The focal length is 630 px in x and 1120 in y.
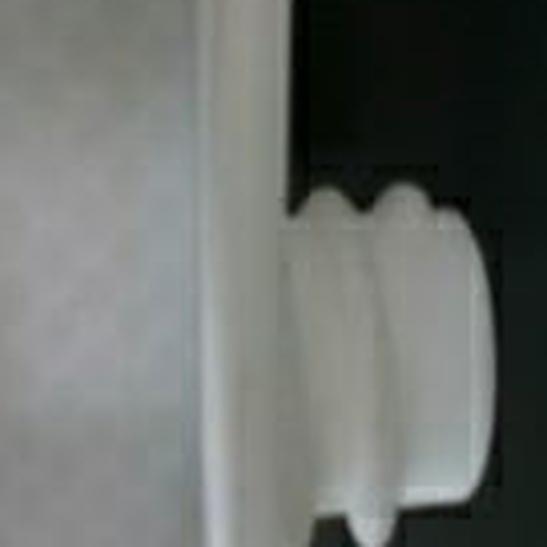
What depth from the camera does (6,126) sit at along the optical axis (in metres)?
0.09

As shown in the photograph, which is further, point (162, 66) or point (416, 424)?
point (162, 66)

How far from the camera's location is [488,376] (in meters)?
0.07

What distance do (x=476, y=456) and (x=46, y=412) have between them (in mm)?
65

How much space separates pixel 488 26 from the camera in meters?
0.10

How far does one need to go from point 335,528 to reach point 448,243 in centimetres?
4.9

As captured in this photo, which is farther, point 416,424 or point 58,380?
point 58,380

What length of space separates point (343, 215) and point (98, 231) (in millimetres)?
41

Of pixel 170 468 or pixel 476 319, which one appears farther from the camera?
pixel 170 468

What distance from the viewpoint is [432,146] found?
10.7cm

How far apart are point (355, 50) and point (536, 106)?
32 millimetres

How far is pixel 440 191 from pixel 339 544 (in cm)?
4.0

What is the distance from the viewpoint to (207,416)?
0.10 metres

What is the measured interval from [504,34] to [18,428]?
8.6 cm

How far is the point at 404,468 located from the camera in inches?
2.94

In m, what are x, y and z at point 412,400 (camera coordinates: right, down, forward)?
(0.016, 0.008, 0.074)

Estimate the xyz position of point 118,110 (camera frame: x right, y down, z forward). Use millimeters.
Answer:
(-23, -14, 94)

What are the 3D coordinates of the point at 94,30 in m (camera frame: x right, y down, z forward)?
(-0.026, -0.020, 0.092)

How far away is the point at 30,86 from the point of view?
91 millimetres

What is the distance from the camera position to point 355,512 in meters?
0.07

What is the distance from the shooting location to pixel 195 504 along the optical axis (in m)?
0.11
